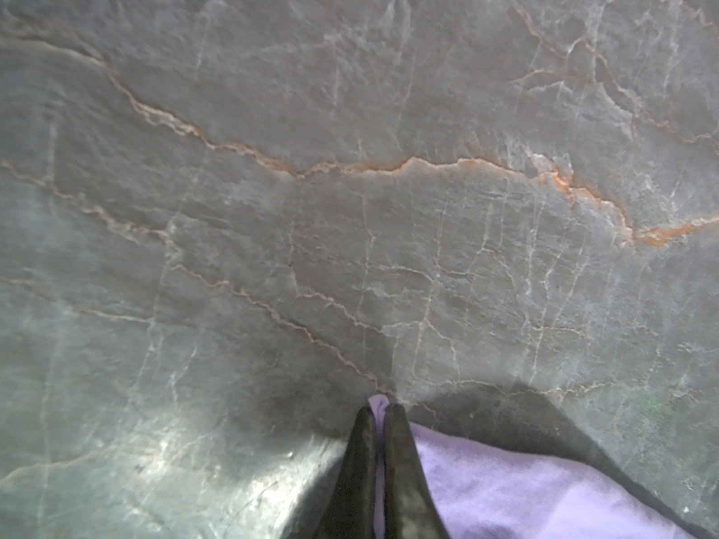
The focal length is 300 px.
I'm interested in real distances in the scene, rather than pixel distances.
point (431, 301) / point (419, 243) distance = 1.8 cm
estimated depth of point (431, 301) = 9.7 cm
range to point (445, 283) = 9.7 cm
